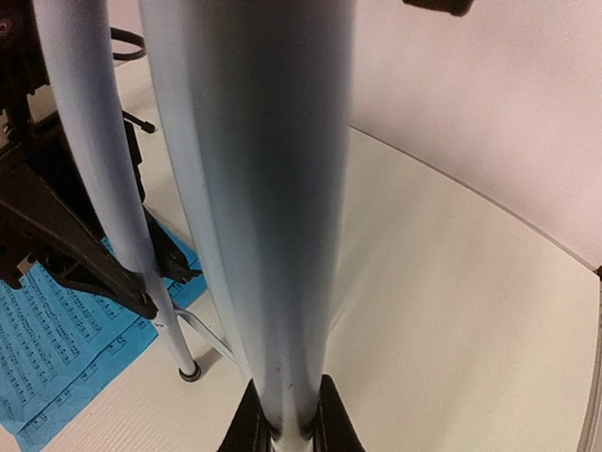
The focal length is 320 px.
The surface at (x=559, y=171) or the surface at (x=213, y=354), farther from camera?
The surface at (x=559, y=171)
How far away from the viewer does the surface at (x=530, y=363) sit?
0.281 metres
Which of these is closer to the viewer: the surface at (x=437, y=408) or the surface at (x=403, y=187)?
The surface at (x=437, y=408)
